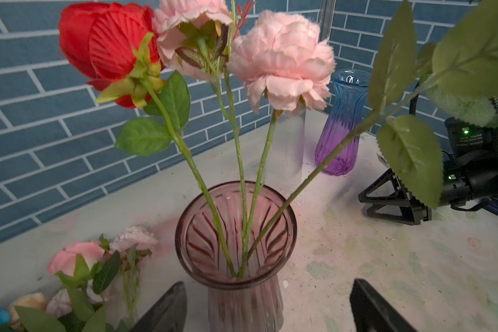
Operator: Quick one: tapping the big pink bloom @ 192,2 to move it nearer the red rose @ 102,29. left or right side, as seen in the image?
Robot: right
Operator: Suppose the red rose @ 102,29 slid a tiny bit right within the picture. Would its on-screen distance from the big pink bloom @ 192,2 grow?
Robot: no
